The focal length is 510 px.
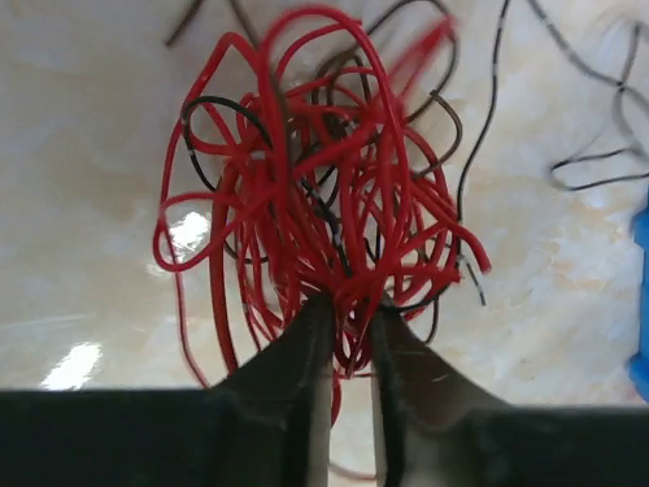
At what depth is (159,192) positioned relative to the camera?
0.488ft

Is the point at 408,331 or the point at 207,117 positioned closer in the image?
the point at 408,331

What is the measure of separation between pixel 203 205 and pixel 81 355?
0.066 meters

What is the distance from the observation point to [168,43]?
128 millimetres

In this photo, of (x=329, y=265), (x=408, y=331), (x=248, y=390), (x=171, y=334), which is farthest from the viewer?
(x=171, y=334)

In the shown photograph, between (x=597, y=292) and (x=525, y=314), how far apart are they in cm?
4.9

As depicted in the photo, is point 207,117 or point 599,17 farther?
point 599,17

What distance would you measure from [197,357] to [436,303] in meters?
0.102

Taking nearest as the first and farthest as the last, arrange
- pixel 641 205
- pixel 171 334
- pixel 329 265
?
pixel 329 265 < pixel 171 334 < pixel 641 205

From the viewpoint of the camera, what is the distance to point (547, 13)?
0.162 meters

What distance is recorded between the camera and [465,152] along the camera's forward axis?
18.2 centimetres

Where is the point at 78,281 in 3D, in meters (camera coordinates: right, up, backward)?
(-0.074, -0.011, -0.155)

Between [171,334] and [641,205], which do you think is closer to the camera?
[171,334]

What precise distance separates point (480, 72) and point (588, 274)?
0.143 metres

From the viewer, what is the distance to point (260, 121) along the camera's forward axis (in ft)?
0.428

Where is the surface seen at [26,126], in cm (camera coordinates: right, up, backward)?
(-7.3, 2.9, -12.7)

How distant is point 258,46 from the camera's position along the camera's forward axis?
136 mm

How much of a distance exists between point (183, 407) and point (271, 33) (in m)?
0.118

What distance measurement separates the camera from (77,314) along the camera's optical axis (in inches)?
6.34

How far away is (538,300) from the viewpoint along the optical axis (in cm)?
25.1

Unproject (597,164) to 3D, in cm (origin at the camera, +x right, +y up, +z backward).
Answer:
(11.8, 3.4, -21.2)

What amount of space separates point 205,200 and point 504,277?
0.143 metres

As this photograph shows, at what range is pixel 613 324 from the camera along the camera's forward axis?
0.294 metres
